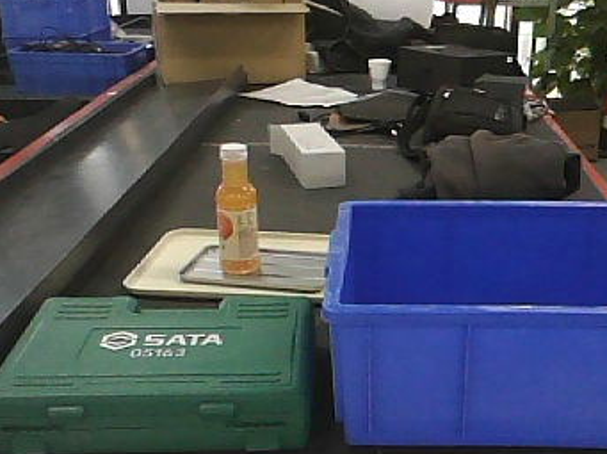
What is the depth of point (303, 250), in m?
1.48
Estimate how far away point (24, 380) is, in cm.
95.0
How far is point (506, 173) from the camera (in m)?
1.56
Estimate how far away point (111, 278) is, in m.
1.37
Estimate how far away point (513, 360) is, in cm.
89.5
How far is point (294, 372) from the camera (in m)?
0.96
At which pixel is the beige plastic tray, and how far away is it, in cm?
(157, 262), 141.2 cm
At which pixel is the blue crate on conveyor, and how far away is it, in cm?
(89, 70), 299.4 cm
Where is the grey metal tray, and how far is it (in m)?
(291, 269), 1.394 m
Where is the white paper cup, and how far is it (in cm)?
(378, 68), 276.8 cm
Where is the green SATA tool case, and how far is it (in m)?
(95, 374), 0.960 m
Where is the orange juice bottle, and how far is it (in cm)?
(235, 200), 133.0 cm
